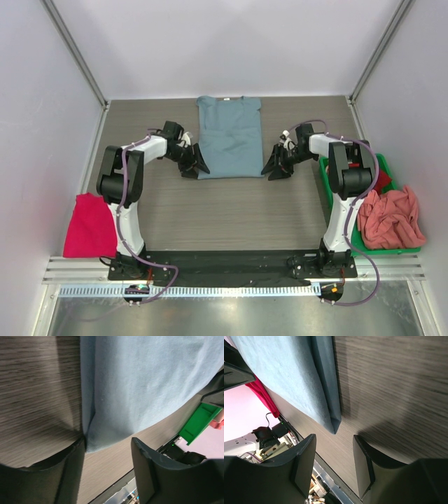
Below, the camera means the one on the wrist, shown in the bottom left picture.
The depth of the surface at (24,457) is 11.2 centimetres.
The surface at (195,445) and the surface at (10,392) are 94.8 centimetres apart.
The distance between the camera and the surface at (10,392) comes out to 7.5 centimetres.
